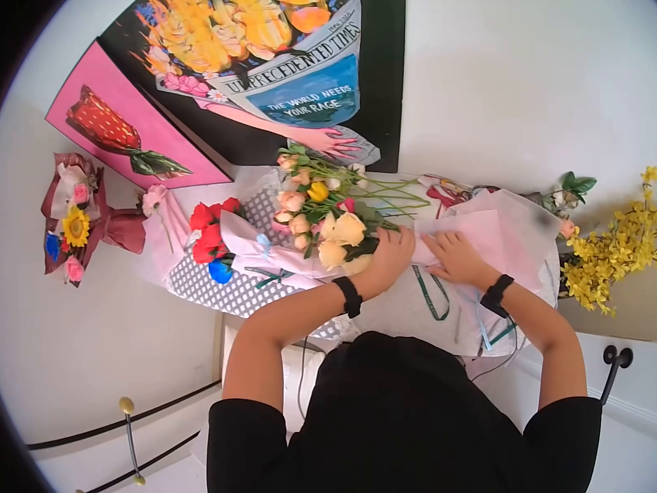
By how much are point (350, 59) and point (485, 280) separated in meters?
0.425

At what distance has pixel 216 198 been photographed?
2.237 feet

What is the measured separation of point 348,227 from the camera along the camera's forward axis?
0.452 m

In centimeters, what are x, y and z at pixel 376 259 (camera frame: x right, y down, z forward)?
(8.4, 2.4, 43.6)

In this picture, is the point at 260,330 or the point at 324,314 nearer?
the point at 260,330

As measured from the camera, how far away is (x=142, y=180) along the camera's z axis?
2.359 feet

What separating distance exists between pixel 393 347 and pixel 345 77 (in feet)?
1.995

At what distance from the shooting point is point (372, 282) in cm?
41.3

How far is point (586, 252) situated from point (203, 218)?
2.854ft

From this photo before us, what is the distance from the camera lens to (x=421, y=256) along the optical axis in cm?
50.4

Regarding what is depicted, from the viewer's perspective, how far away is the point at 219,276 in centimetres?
57.8

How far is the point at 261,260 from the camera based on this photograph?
1.790 ft

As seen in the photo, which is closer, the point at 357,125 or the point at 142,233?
the point at 357,125

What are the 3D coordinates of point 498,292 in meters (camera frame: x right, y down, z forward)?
(0.309, 0.084, 0.380)

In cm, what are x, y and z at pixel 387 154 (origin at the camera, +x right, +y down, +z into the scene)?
(11.6, -18.8, 48.3)

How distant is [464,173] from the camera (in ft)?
1.630

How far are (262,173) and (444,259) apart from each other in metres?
0.504

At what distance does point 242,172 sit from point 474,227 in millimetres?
616

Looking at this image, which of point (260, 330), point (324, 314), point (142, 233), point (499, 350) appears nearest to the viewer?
point (260, 330)

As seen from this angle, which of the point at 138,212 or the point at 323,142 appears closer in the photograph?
the point at 323,142

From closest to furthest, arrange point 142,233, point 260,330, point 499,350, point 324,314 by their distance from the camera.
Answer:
1. point 260,330
2. point 324,314
3. point 499,350
4. point 142,233

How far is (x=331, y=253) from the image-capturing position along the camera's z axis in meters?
0.473

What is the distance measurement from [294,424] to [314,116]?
2.920 ft
